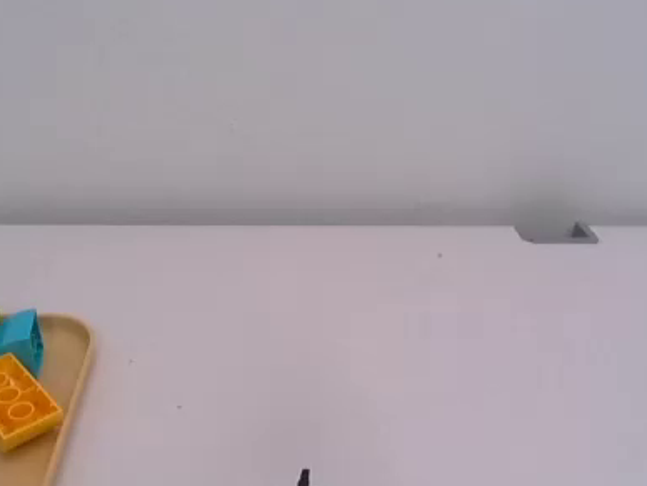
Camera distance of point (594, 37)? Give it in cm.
54.1 cm

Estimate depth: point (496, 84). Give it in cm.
55.1 cm

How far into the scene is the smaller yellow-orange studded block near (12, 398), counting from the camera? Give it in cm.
33.5 cm

